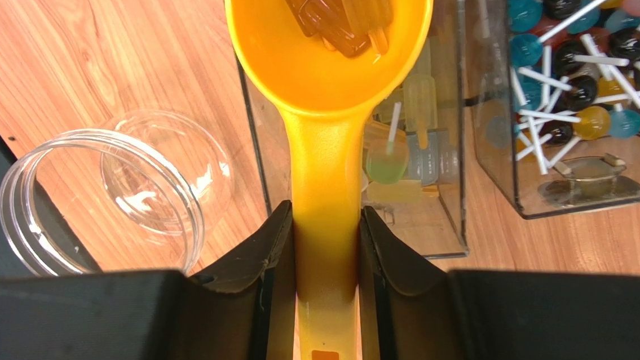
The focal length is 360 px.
What's nearer the camera in this picture, point column 603, row 12 or point column 630, row 253?
point column 603, row 12
Does point column 158, row 137 lie farther from the camera than point column 302, row 1? Write 1 for yes and 0 for no.
1
What's the camera's distance to point column 75, row 190? A rough figure will do.
roughly 225mm
